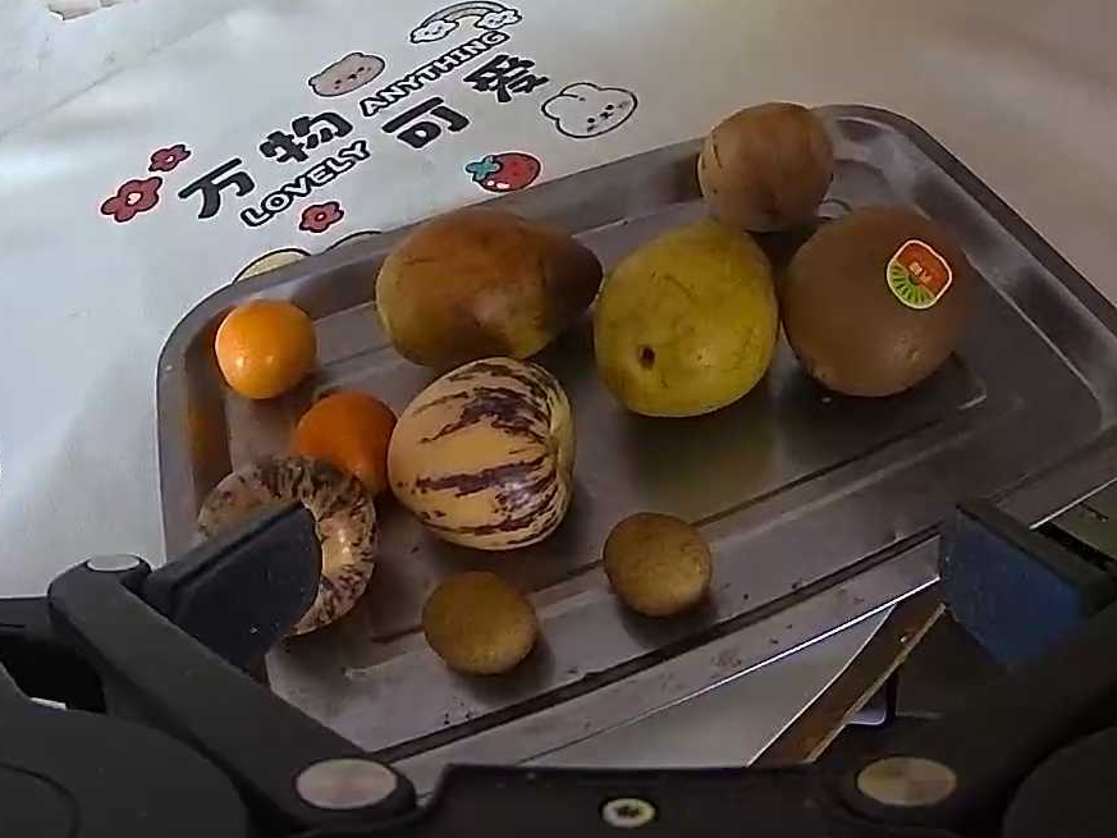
[request] Work out which of the tray at (820,495) and the cloth at (1069,40) is closer to the camera.
[reply] The tray, by the look of it.
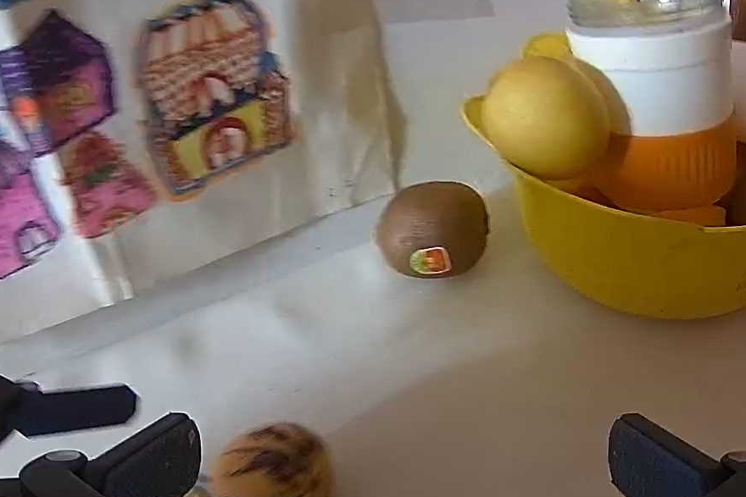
[request] Work out which of the large yellow fruit at (545,117) and the brown fruit at (431,231) is closer to the camera.
[reply] The large yellow fruit, by the look of it.
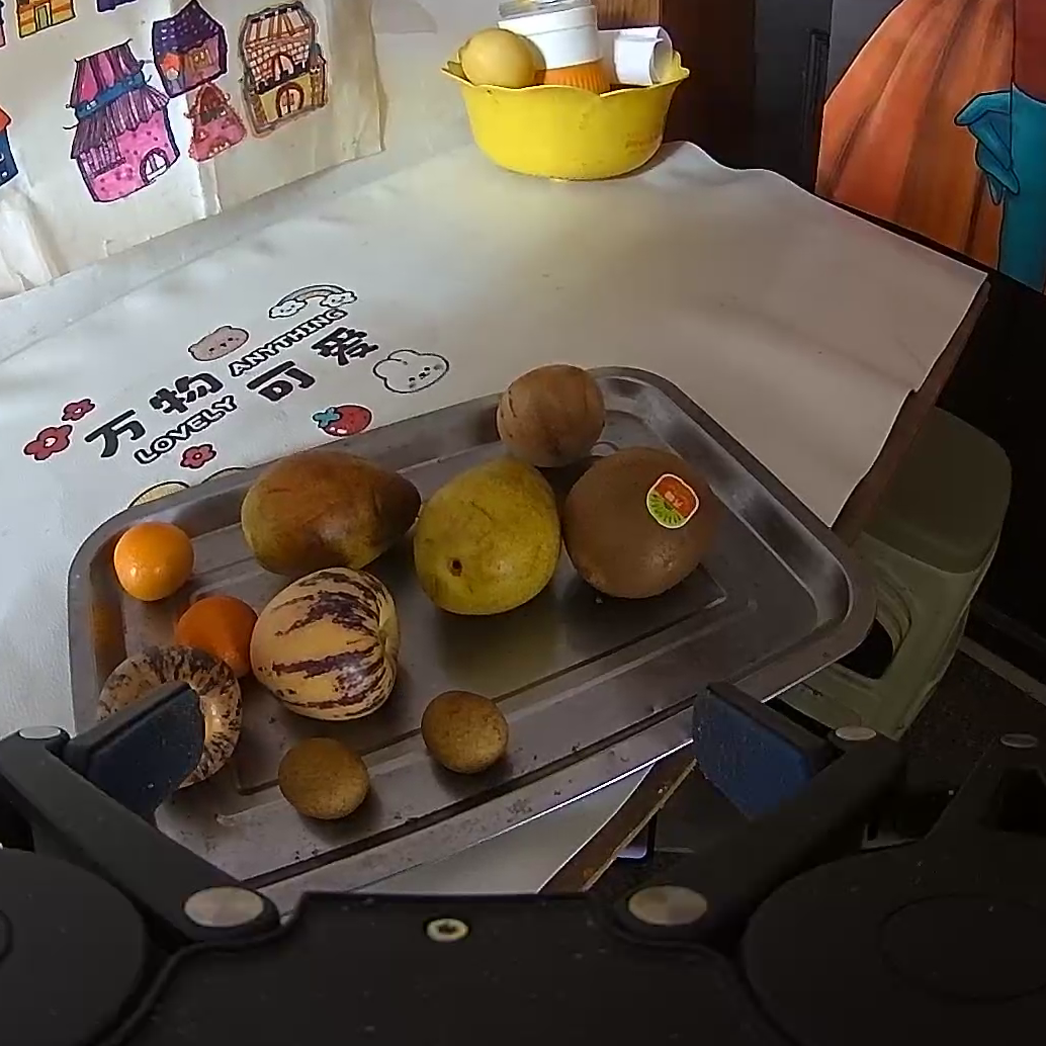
[request] Work out which of the tray at (593,679) and the yellow bowl at (553,132) is closer to the camera.
[reply] The tray, by the look of it.
